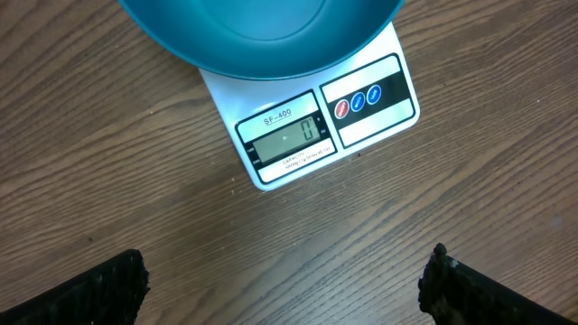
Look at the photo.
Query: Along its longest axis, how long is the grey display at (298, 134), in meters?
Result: Roughly 0.051 meters at its longest.
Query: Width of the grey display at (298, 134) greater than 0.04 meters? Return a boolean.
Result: False
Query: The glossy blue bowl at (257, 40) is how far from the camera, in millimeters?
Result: Approximately 205 millimeters.
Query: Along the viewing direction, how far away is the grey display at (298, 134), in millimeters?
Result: It's roughly 235 millimeters from the lens.
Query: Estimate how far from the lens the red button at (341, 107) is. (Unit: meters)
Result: Looks like 0.235 meters.
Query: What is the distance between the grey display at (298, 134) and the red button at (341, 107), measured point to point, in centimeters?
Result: Approximately 4.1 centimeters.
